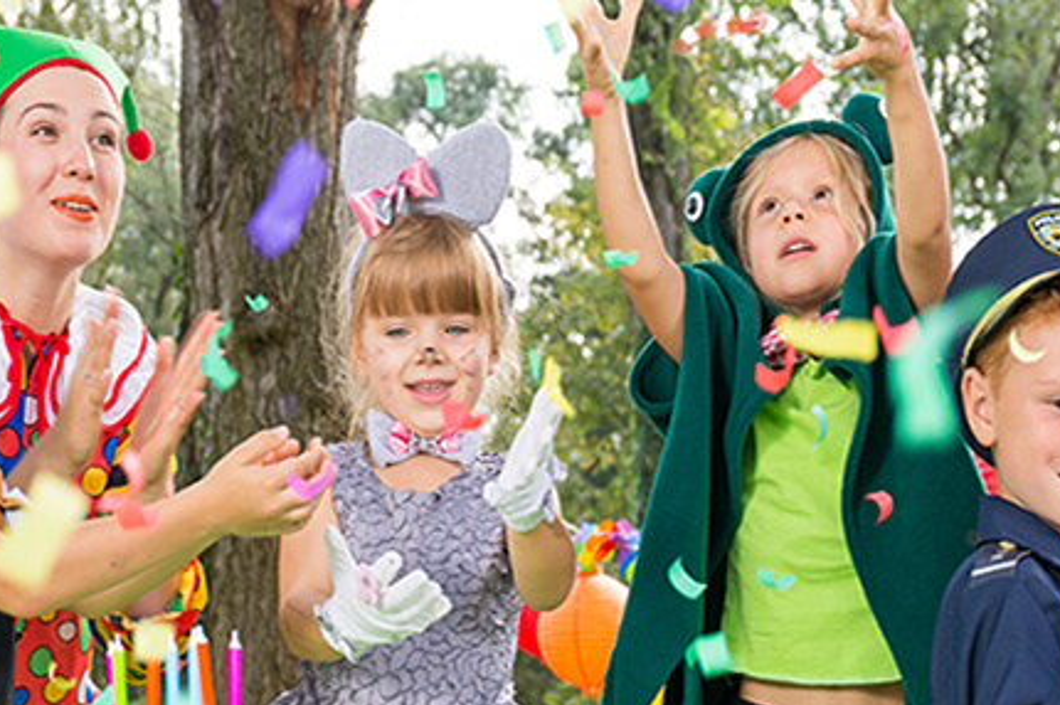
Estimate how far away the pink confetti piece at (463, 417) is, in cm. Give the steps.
Edge pixels: (442, 417), (486, 417)
Real size ≈ 6.8 cm
Size in the image = 486 - 442 = 44 px
Focal length ≈ 1430 px
Depth = focal length × real size / size in the image = 1430 × 6.8 / 44 = 221.0 cm
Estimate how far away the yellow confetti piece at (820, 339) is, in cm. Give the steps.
Edge pixels: (779, 334), (878, 342)
Real size ≈ 15.8 cm
Size in the image = √((878 - 779)² + (342 - 334)²) = 99 px
Depth = focal length × real size / size in the image = 1430 × 15.8 / 99 = 228.2 cm
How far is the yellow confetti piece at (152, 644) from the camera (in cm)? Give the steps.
Edge pixels: (154, 619), (154, 662)
Real size ≈ 7.3 cm
Size in the image = 662 - 619 = 43 px
Depth = focal length × real size / size in the image = 1430 × 7.3 / 43 = 242.8 cm
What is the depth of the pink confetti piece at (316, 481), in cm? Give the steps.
Edge pixels: (288, 488), (335, 473)
Real size ≈ 6.2 cm
Size in the image = √((335 - 288)² + (488 - 473)²) = 49 px
Depth = focal length × real size / size in the image = 1430 × 6.2 / 49 = 180.9 cm
